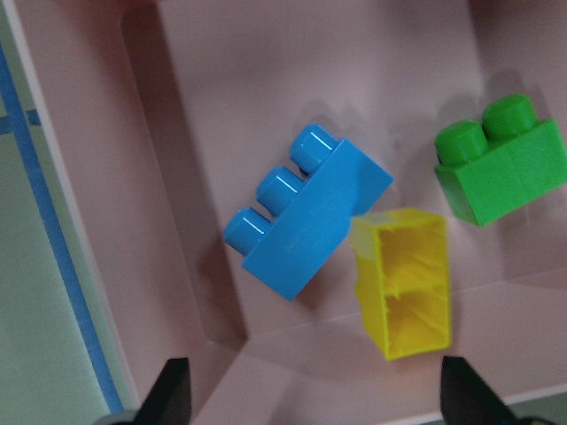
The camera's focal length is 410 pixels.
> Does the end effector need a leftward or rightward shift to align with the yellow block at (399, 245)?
right
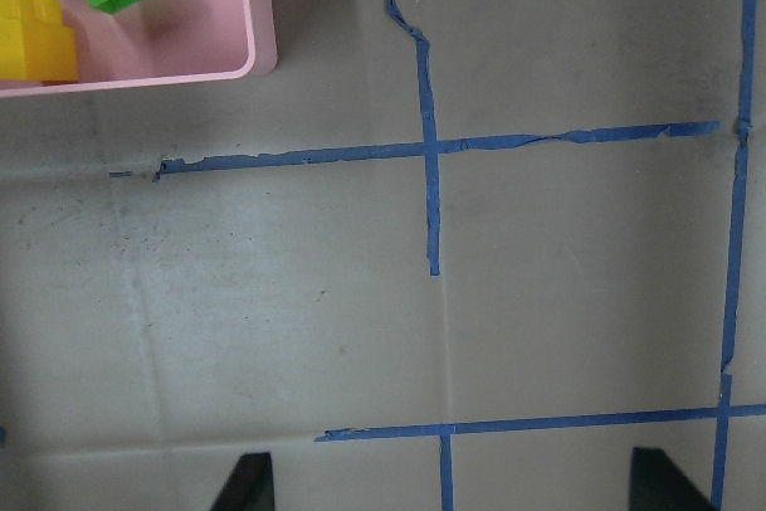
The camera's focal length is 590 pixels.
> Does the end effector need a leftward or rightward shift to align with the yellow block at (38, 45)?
left
